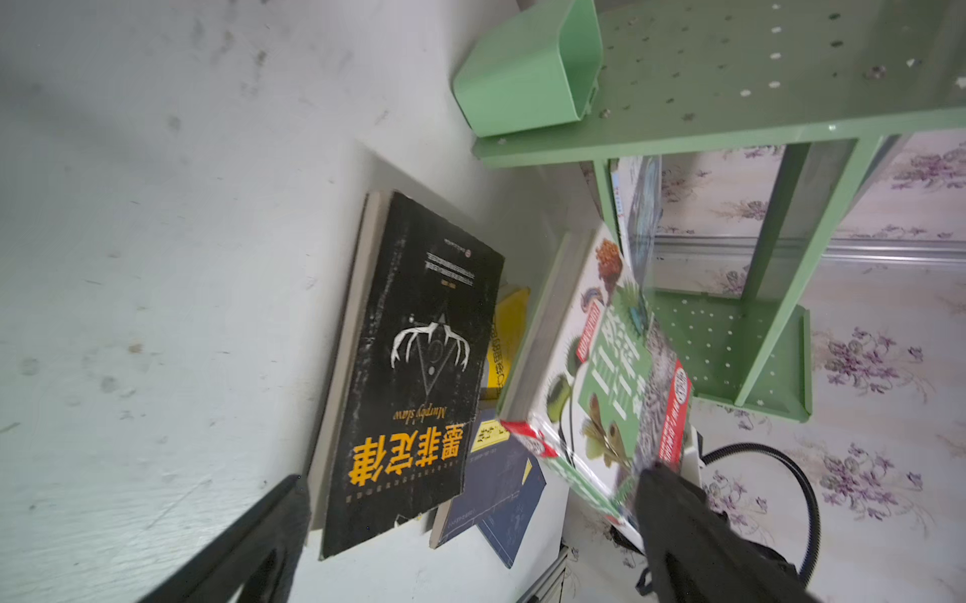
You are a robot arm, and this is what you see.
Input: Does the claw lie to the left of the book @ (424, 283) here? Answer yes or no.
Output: No.
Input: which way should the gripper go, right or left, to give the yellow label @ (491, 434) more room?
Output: left
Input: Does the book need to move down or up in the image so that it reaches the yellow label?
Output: down
